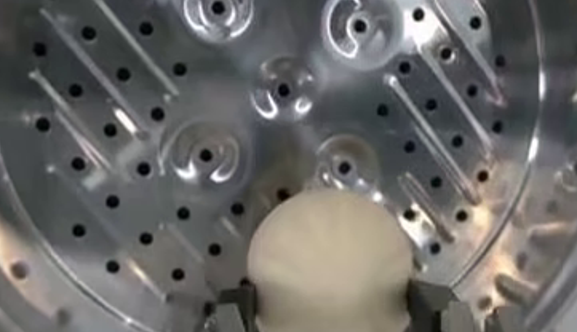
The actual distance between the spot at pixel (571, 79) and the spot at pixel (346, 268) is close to 15 cm.
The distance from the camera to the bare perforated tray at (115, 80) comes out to 26 cm.
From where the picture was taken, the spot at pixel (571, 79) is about 25 cm away.
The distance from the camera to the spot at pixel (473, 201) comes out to 28 cm.
